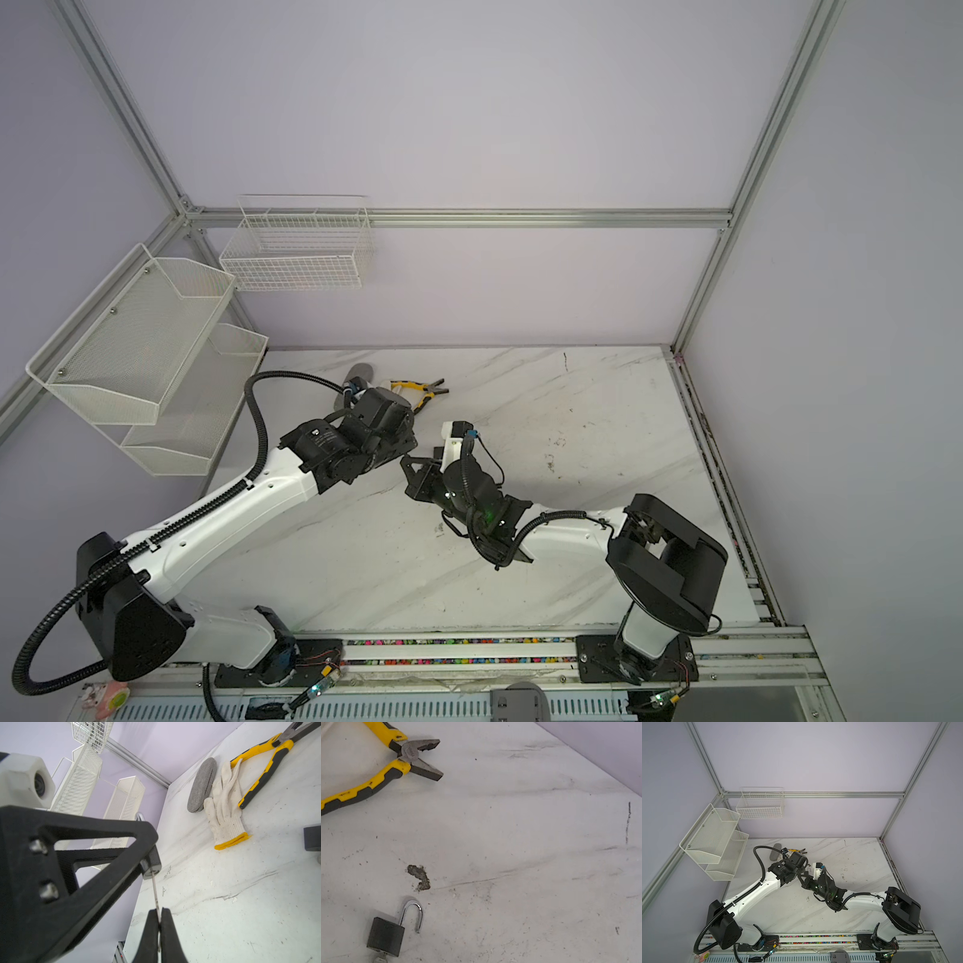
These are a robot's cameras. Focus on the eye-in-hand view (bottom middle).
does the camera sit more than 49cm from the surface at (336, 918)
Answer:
No
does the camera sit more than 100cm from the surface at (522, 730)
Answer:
No
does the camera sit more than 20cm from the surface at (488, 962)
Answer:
Yes
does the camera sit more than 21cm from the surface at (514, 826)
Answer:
Yes
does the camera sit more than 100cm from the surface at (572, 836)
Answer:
No
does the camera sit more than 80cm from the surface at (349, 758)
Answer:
No
